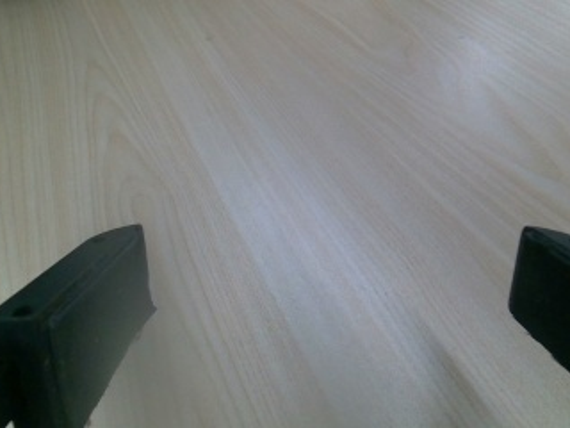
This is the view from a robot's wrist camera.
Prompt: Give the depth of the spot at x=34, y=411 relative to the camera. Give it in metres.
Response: 0.061 metres.

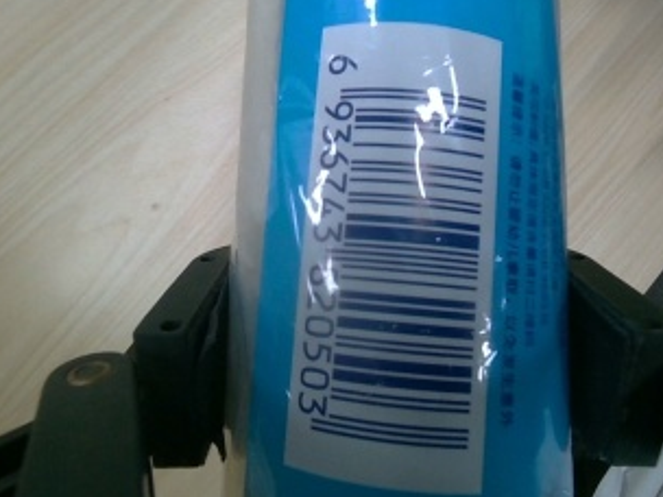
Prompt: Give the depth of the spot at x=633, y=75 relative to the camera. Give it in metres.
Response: 0.269 metres.

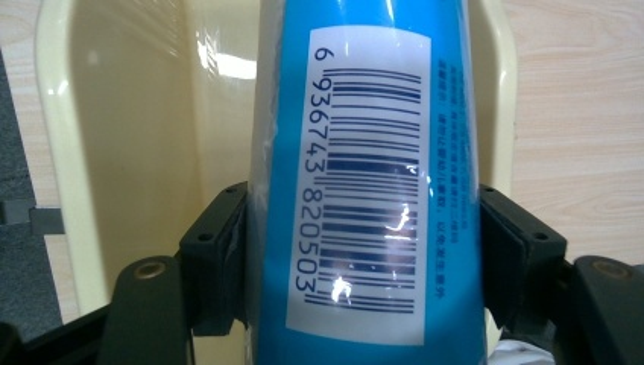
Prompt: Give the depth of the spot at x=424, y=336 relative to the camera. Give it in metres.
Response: 0.064 metres.

